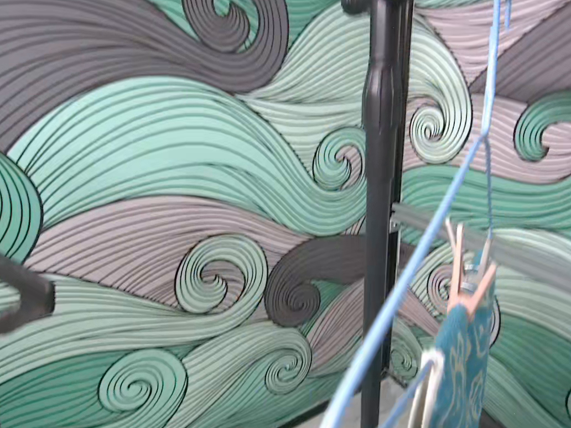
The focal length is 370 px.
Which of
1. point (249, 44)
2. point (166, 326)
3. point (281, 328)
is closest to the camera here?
point (249, 44)

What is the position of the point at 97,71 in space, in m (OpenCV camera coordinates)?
(-0.223, -0.155, 0.475)

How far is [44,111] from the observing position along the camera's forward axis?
0.459 meters

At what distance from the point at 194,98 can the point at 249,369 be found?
47.5 centimetres

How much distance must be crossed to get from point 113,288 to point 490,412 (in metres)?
0.692

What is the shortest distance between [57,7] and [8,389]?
1.526 ft

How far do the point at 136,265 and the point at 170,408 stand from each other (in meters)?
0.270

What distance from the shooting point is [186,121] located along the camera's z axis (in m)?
0.543

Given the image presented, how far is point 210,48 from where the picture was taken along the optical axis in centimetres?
53.6

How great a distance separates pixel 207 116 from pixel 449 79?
393 millimetres

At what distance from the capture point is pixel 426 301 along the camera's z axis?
0.761m

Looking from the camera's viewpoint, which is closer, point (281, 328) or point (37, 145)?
point (37, 145)

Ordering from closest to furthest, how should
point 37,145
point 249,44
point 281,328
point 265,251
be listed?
1. point 37,145
2. point 249,44
3. point 265,251
4. point 281,328

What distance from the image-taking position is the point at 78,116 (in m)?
0.478

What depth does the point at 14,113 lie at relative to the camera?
44.6 centimetres

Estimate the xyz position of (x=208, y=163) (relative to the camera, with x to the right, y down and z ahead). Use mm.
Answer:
(-112, -67, 576)

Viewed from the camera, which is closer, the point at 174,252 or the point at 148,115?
the point at 148,115

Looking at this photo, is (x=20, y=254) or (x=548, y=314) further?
(x=548, y=314)

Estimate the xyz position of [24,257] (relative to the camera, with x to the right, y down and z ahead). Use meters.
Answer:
(-0.330, 0.054, 0.485)

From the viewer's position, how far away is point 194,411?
2.223ft

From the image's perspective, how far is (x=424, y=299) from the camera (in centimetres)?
76.5

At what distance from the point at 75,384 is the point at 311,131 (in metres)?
0.531

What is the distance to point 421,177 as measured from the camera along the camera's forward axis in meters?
0.705
